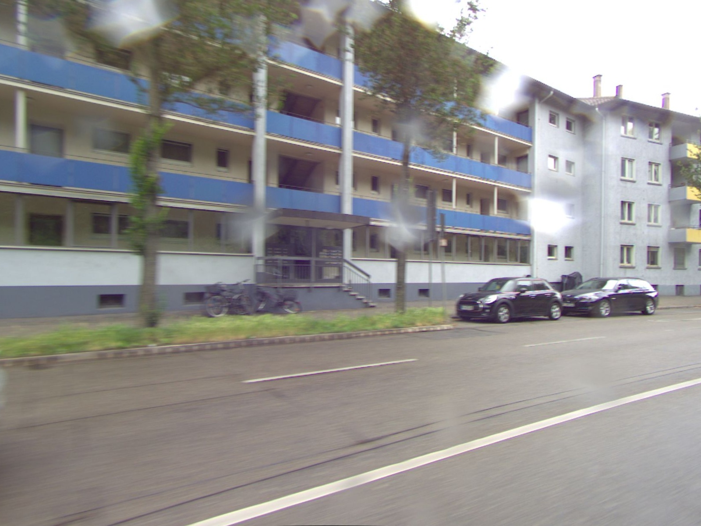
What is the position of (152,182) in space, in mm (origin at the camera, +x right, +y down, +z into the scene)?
(-4049, -1575, 8665)

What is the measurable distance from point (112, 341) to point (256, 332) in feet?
9.54

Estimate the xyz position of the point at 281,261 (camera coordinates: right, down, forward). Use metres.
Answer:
(-2.54, -0.07, 15.67)

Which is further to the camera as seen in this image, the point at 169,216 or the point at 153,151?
the point at 169,216

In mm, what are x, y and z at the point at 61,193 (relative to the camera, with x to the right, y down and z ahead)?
(-8007, -1841, 11669)

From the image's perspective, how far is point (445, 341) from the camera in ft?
30.4

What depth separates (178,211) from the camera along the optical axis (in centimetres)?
1485

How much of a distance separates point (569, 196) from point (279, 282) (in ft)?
74.0

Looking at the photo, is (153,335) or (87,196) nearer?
(153,335)

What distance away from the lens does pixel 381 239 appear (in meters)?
20.5

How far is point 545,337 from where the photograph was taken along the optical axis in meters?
9.91

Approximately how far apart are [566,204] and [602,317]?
15.9 meters

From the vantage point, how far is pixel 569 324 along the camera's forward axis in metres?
12.6

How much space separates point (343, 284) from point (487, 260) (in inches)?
385

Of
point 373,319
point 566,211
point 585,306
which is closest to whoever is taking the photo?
point 373,319

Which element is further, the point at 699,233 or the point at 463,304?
the point at 699,233

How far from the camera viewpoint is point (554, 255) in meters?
27.4

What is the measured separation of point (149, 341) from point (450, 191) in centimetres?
1689

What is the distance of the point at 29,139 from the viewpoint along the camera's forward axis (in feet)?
42.0

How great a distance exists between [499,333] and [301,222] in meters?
8.36

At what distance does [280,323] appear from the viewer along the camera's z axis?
33.2 ft

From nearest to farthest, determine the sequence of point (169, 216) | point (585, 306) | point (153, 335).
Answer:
point (153, 335) → point (169, 216) → point (585, 306)

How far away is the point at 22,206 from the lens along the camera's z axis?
39.9 feet
